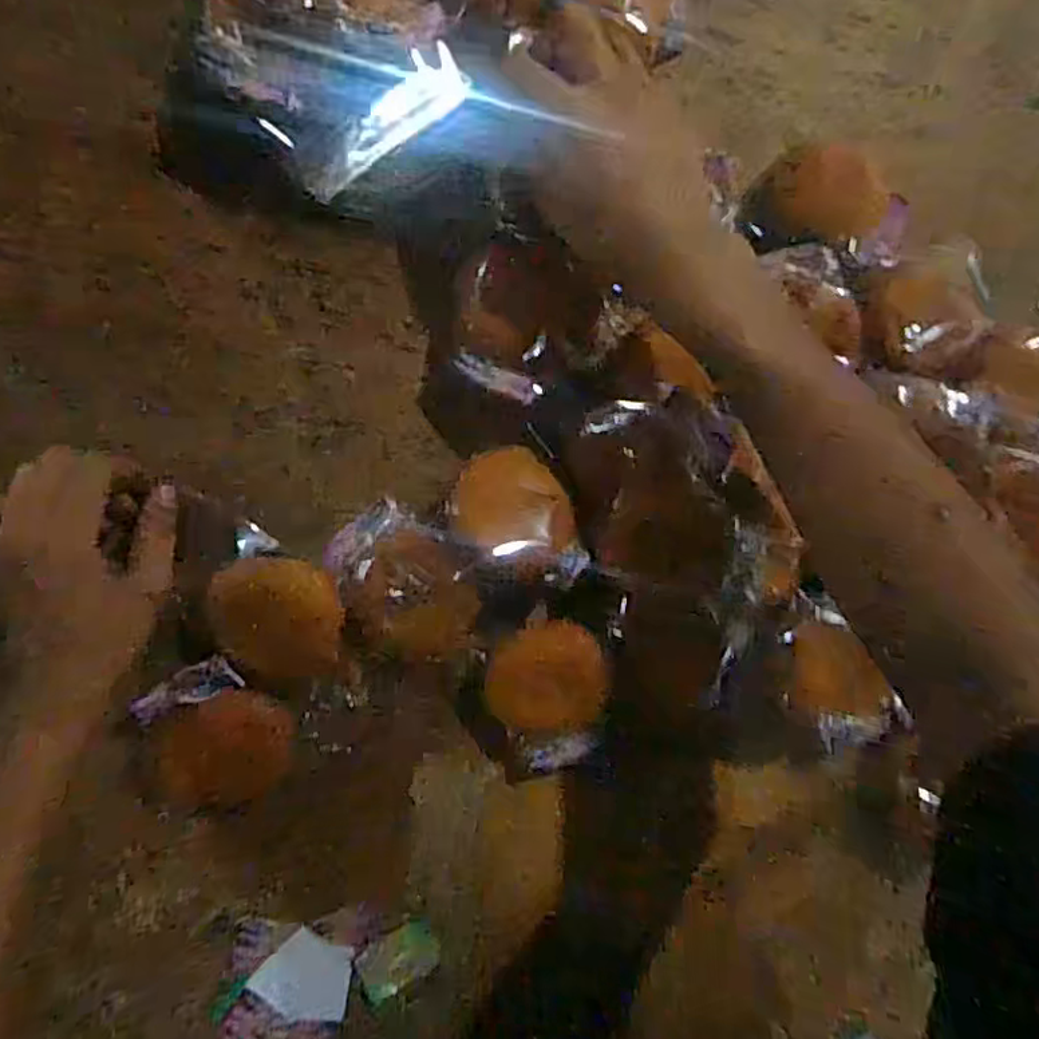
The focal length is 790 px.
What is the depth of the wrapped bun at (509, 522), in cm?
48.6
